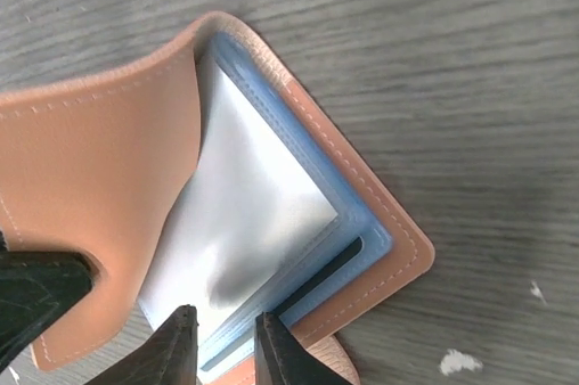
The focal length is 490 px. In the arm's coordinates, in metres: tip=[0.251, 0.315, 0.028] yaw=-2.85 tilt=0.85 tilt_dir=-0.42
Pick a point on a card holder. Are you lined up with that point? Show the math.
Card holder: at (80, 146)
Spot straight below the gripper: (239, 315)
Error right in the image: about -0.020 m
Error up in the image: about 0.054 m
Image right, in the arm's axes = (cos(yaw), sin(yaw)) = (cos(-2.85), sin(-2.85)) = (-0.958, -0.287)
Image up, in the arm's axes = (-sin(yaw), cos(yaw)) = (0.287, -0.958)
Move = error right * image right + error up * image up = -0.020 * (-0.958, -0.287) + 0.054 * (0.287, -0.958) = (0.035, -0.046) m
Target = tip + move = (0.251, 0.315) + (0.035, -0.046) = (0.286, 0.269) m
Length of the move = sqrt(0.035^2 + (-0.046)^2) = 0.058 m
Lined up (within 0.02 m)? 0.058 >= 0.02, so no
